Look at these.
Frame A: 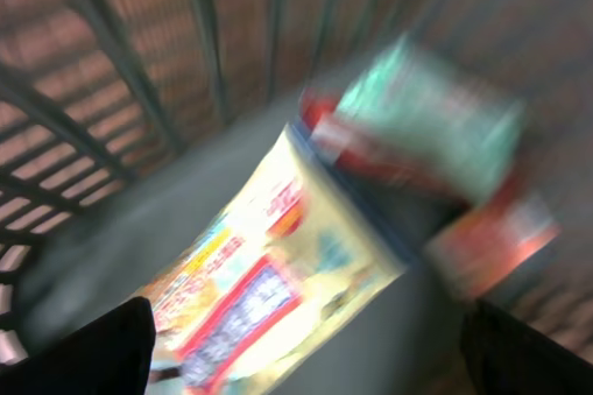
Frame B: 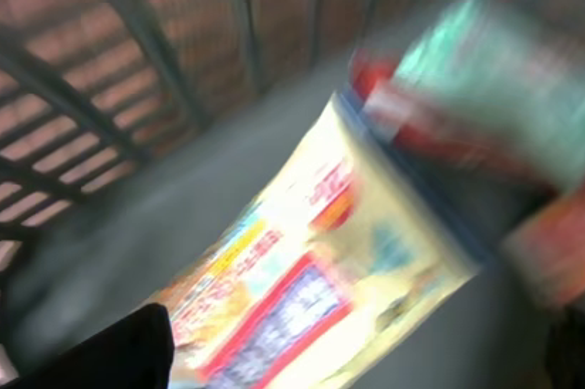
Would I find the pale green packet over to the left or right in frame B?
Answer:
right
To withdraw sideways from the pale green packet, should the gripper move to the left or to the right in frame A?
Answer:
left
